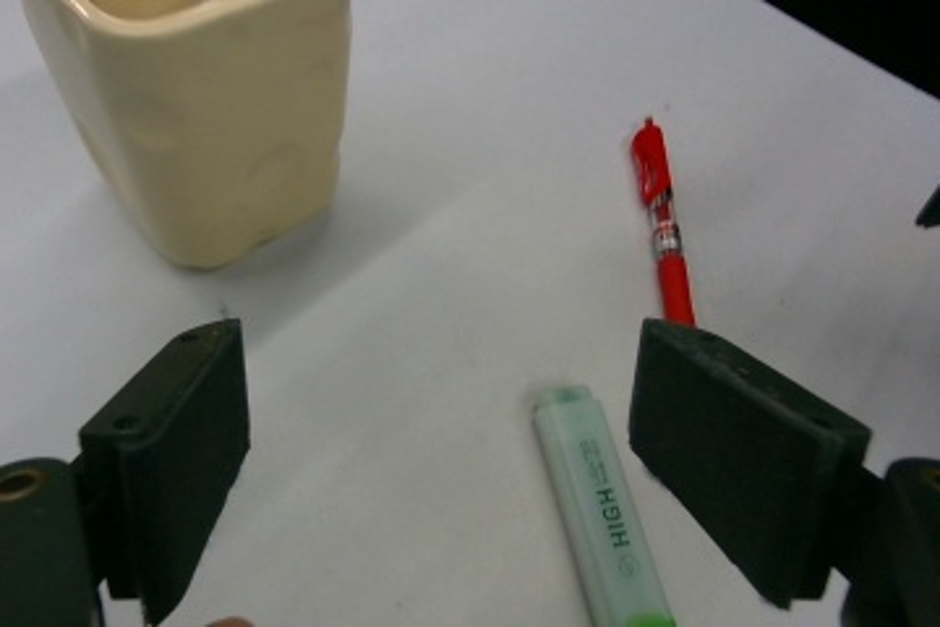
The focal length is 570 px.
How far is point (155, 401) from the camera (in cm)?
7.1
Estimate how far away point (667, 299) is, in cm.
25.0
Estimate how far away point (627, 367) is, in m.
0.239
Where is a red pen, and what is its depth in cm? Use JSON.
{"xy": [648, 152], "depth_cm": 28.9}
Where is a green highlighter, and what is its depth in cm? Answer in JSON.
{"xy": [627, 599], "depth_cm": 18.0}
